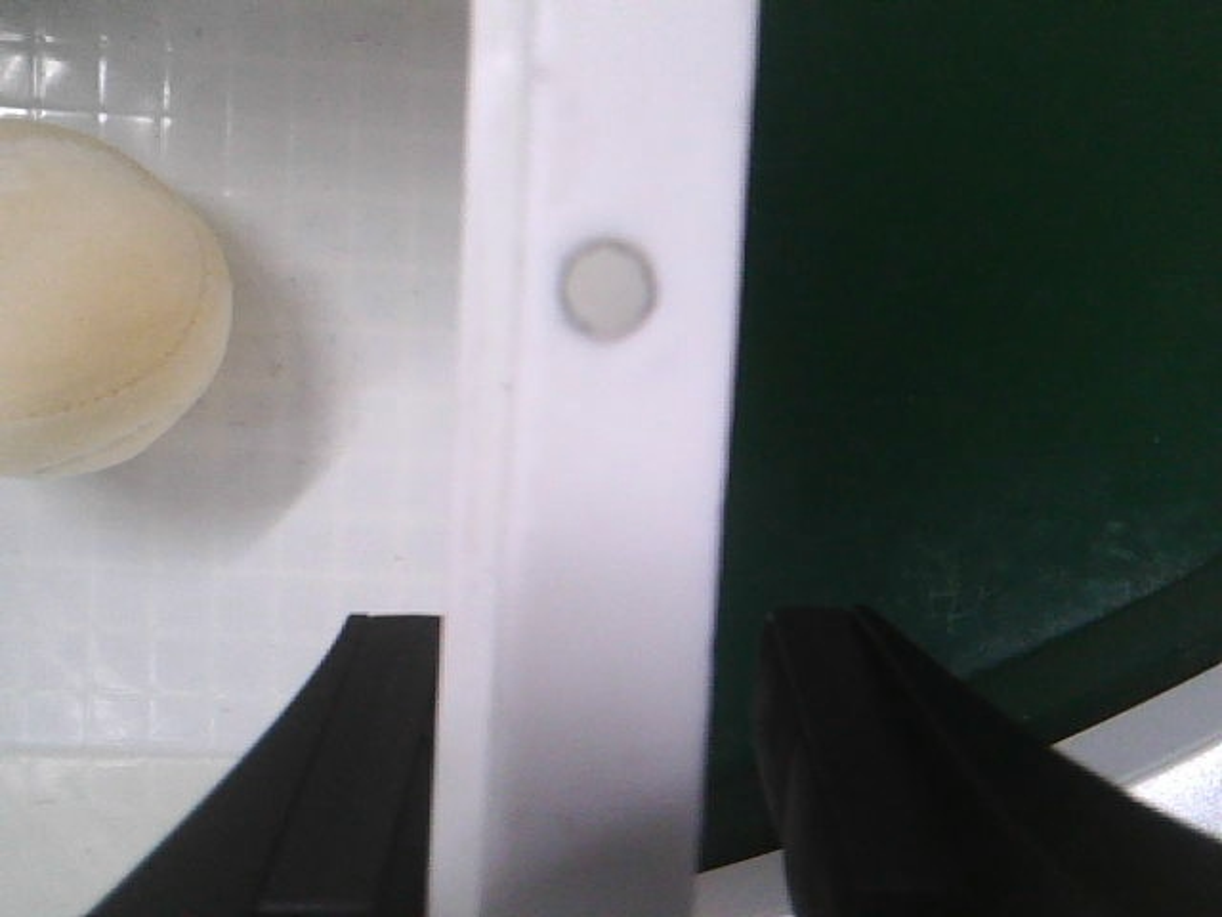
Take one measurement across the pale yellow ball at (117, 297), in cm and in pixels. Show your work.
True size ≈ 7.5 cm
Edges: (117, 151), (117, 463)
Apparent size = 463 - 151 = 312 px
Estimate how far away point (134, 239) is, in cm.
21.5
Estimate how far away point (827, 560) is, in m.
0.284
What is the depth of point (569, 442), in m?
0.061
